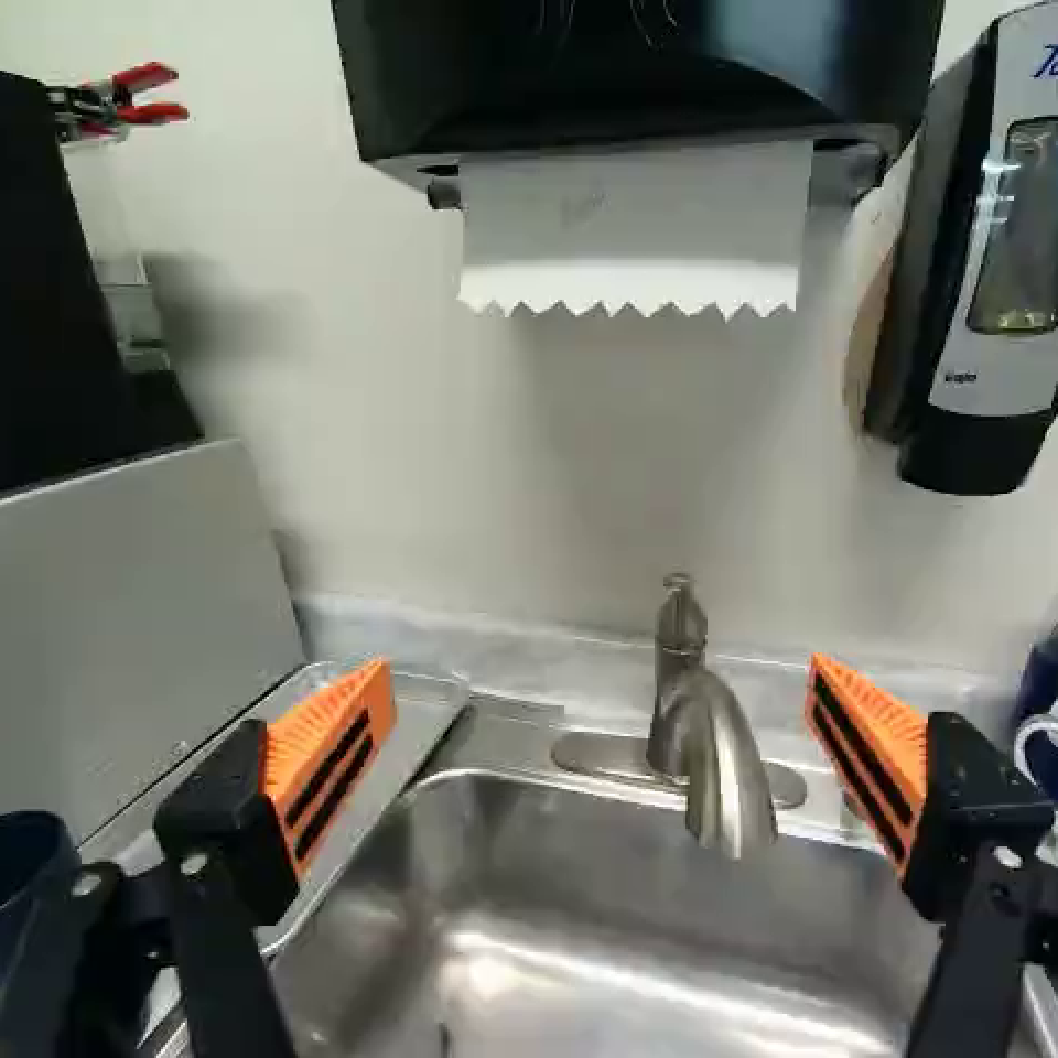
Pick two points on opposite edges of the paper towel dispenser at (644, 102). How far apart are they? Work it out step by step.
Actual span ≈ 28.3 cm
Opposite edges: (351, 102), (922, 102)
Span in pixels = 922 - 351 = 571 px
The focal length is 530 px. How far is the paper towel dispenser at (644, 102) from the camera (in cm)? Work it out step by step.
Depth = focal length * actual span / span in pixels = 530 * 28.3 / 571 = 26.3 cm
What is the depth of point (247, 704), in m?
0.603
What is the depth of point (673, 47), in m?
0.231
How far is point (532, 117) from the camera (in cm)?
25.7
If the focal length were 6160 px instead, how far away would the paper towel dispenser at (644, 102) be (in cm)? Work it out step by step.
Depth = focal length * actual span / span in pixels = 6160 * 28.3 / 571 = 305.3 cm
